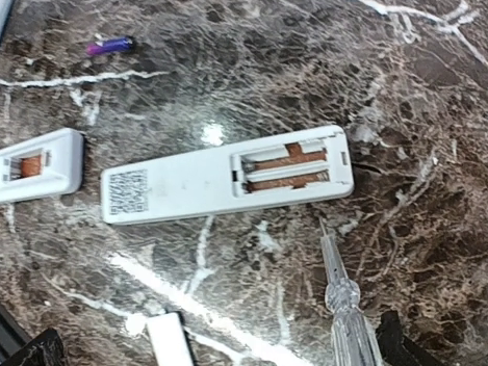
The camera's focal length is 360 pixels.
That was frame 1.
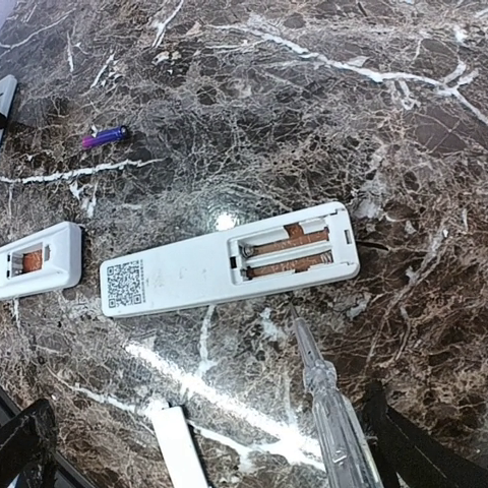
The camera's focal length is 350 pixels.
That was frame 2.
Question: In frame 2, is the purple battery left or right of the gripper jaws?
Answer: Left.

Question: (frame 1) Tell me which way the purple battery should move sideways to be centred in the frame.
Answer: Right.

